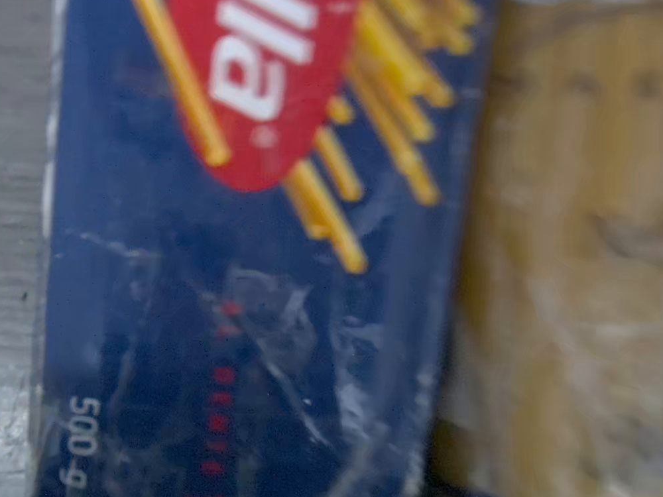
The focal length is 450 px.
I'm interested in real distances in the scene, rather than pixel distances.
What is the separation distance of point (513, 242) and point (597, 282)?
1.7cm

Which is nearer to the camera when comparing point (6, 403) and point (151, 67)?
point (151, 67)

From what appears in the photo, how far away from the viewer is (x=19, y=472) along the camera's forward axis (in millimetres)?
92

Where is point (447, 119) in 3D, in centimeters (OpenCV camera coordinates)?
(1.7, -1.9, 7.8)

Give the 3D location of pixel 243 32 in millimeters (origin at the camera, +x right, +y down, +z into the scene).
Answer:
(-14, -31, 69)

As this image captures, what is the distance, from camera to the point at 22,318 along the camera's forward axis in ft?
0.30

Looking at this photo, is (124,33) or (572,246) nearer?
(124,33)

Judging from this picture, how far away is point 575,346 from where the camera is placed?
9.5cm

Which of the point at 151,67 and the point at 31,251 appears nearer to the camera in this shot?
the point at 151,67

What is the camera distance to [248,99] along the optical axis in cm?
6.9

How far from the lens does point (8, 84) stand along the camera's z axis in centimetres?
8.9

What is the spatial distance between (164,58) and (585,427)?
0.10m

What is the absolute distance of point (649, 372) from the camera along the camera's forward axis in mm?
99

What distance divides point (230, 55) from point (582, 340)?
0.08 m

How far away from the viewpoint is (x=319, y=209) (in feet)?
0.24

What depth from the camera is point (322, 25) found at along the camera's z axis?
2.83 inches

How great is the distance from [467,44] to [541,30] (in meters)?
0.02
